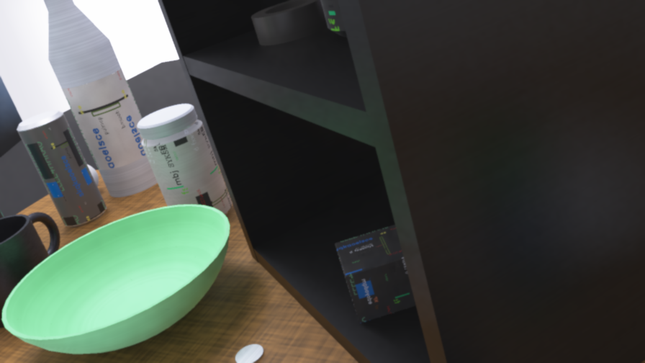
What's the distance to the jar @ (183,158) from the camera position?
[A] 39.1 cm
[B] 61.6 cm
[B] 61.6 cm
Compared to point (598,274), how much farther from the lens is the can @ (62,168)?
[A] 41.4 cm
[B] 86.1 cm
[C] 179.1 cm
[A] 41.4 cm
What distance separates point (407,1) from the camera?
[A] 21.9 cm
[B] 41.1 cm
[A] 21.9 cm
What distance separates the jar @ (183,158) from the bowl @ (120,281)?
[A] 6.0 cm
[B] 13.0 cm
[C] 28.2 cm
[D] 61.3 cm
[B] 13.0 cm
